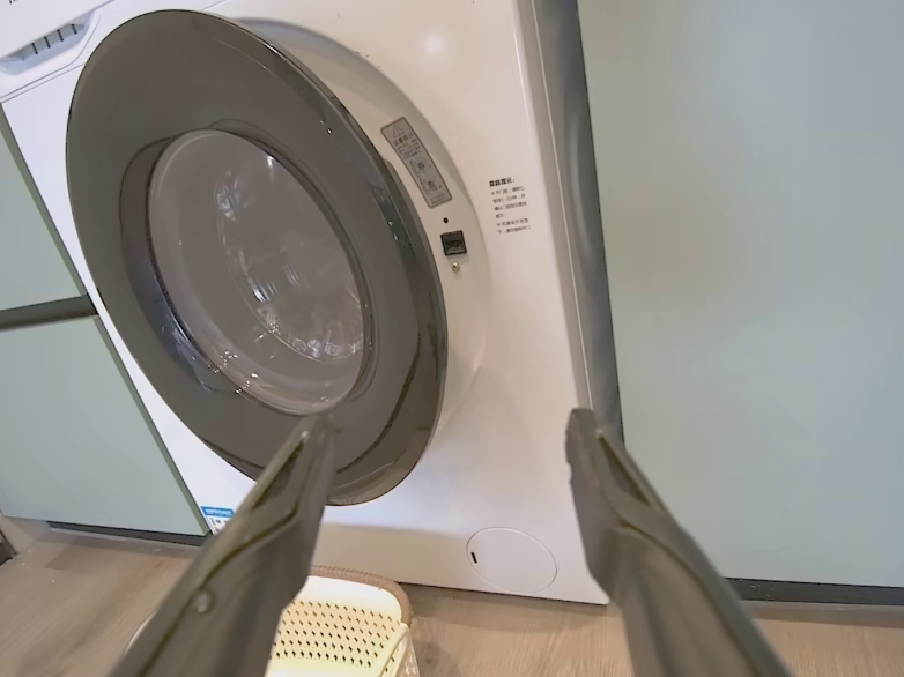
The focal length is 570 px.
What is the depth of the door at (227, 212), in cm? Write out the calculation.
True size ≈ 49.4 cm
Edges: (108, 37), (407, 475)
Size in the image = √((407 - 108)² + (475 - 37)²) = 530 px
Distance = focal length · true size / size in the image = 570 · 49.4 / 530 = 53.1 cm
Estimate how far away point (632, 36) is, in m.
0.416
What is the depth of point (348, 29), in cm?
47.2
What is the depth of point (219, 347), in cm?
71.0
